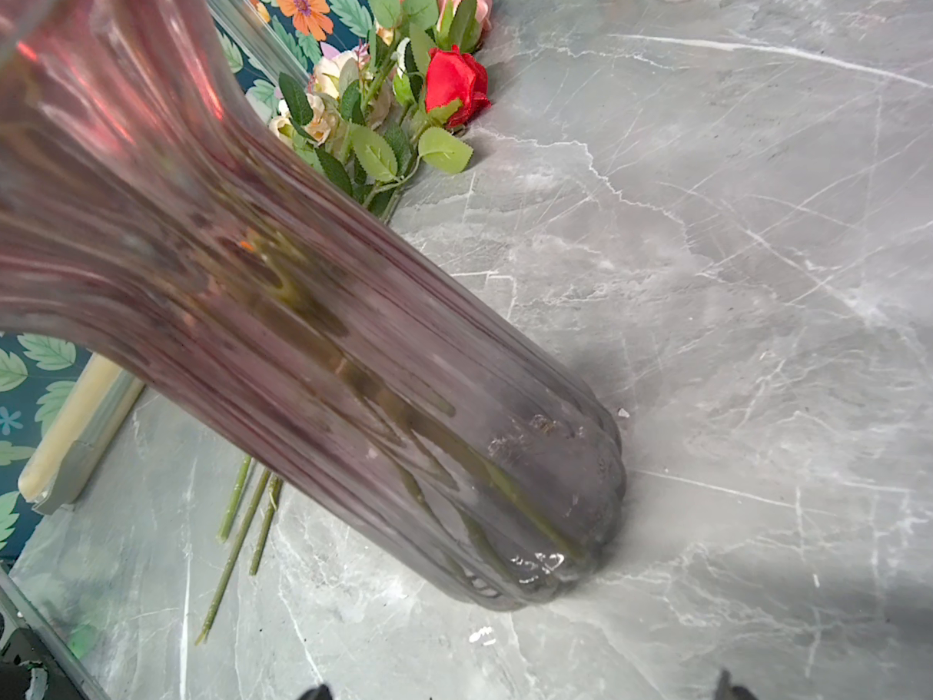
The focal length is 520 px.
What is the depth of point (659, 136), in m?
0.310
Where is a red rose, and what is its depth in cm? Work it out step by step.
Pixel: (453, 77)
Edge pixels: (426, 87), (487, 87)
Apparent size = 487 - 426 = 61 px
Real size ≈ 5.1 cm
Distance = focal length · real size / apparent size = 520 · 5.1 / 61 = 43.5 cm
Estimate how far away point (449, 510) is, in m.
0.159
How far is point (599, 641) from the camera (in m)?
0.202
